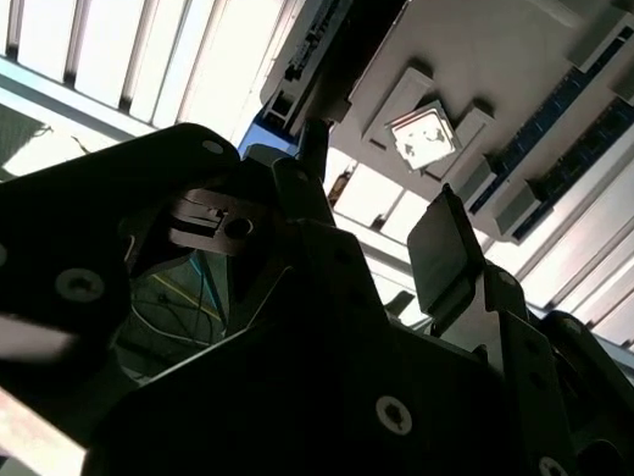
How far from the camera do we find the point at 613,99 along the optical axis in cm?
28.2

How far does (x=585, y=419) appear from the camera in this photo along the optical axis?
0.329 ft

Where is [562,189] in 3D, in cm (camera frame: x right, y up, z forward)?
(15.4, 3.0, 29.3)

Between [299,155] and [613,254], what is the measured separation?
31.6 cm

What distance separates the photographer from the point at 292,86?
6.15 inches

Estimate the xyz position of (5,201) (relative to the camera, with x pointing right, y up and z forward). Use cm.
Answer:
(-4.7, 0.5, 7.4)

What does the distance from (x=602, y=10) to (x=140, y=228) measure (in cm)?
28.7

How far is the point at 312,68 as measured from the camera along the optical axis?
0.152m

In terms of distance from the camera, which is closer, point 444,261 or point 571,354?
point 571,354

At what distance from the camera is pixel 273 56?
0.305 metres

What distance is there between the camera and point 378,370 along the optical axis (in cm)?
7.1

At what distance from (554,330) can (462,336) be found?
2.5cm

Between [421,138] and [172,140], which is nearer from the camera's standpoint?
[172,140]

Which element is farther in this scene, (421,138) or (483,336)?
(421,138)

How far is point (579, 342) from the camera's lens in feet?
0.360

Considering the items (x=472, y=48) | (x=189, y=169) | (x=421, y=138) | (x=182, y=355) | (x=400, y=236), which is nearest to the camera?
(x=189, y=169)

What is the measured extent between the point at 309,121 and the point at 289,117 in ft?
0.037

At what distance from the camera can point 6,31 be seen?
0.319m

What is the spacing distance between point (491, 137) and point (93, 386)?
0.288 meters

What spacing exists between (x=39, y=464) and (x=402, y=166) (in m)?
0.281

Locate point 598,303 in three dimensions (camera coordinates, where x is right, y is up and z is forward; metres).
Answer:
(0.225, -0.052, 0.375)

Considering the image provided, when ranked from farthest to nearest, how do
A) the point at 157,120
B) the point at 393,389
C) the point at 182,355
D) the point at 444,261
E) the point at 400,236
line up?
the point at 182,355
the point at 400,236
the point at 157,120
the point at 444,261
the point at 393,389

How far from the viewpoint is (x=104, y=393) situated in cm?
6.8
